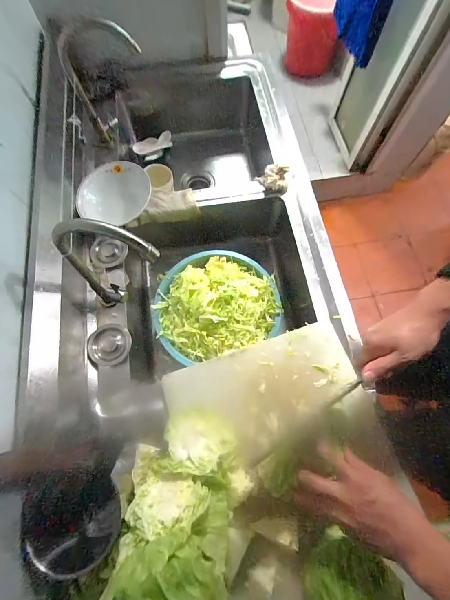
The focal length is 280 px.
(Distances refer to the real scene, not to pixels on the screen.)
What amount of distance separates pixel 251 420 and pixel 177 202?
1.617 ft

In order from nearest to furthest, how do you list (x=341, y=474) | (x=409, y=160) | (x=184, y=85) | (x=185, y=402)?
(x=341, y=474) → (x=185, y=402) → (x=184, y=85) → (x=409, y=160)

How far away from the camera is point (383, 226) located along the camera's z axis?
1853 millimetres

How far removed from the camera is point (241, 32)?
1.446m

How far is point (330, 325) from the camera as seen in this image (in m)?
0.546

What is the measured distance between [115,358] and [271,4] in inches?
68.51

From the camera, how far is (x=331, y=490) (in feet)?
1.192

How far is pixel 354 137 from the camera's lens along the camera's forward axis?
1.377 m

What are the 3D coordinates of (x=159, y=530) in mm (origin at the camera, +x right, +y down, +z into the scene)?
(-95, 335, 409)

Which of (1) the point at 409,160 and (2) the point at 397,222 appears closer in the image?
(1) the point at 409,160

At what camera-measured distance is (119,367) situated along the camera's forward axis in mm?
557

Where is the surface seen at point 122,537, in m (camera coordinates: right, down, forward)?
(-0.154, 0.358, 0.426)

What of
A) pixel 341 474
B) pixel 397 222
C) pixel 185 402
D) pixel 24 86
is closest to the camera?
pixel 341 474

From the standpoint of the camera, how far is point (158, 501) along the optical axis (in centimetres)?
44.0

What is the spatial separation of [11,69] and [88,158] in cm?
19.7

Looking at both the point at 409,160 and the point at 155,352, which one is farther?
the point at 409,160

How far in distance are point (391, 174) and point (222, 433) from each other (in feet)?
4.859

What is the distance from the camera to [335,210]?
153.1 centimetres

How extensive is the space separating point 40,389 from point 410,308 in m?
0.591

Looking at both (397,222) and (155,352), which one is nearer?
(155,352)

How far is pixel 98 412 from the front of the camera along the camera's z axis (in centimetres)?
51.6

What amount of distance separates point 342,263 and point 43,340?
1.349 metres

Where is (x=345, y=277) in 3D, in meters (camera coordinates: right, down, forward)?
(0.642, -0.121, 1.505)
